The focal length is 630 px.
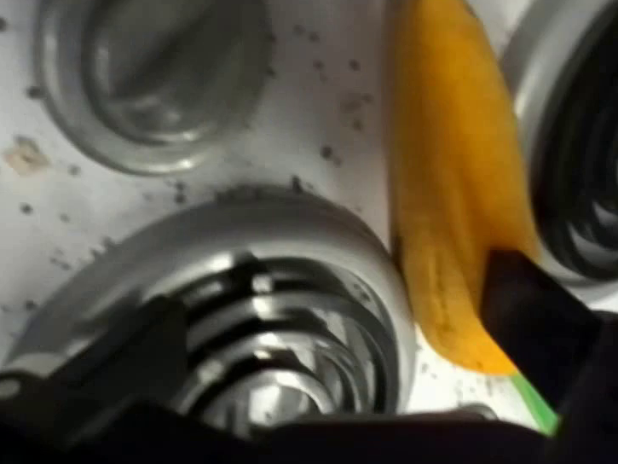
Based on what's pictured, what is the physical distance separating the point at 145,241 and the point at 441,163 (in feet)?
0.246

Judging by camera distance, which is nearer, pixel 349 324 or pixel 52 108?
pixel 52 108

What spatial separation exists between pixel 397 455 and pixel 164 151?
87mm

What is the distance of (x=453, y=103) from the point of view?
155mm

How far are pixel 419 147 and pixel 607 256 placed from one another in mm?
109

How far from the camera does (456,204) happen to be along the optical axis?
159 mm

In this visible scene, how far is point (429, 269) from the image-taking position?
178 mm

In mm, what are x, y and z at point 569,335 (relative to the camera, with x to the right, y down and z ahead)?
(49, 19, 128)

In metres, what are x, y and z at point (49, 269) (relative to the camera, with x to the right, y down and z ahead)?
(-0.062, 0.009, 0.142)

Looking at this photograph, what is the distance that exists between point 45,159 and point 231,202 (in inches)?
1.91

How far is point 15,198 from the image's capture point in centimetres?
13.2

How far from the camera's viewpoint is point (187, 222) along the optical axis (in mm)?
154

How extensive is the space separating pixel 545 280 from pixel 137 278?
0.091 meters

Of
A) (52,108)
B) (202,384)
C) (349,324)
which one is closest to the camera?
(52,108)

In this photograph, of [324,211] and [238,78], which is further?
[324,211]

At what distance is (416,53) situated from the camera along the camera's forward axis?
158 millimetres

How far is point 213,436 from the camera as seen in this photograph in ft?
0.284

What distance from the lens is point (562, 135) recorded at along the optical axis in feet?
0.656

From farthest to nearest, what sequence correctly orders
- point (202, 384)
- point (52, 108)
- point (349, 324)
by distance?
point (349, 324), point (202, 384), point (52, 108)

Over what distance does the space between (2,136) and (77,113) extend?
0.017 meters

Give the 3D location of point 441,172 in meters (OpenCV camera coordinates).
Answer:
(0.032, -0.015, 0.160)

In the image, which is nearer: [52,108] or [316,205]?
[52,108]

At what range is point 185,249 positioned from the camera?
15.2cm
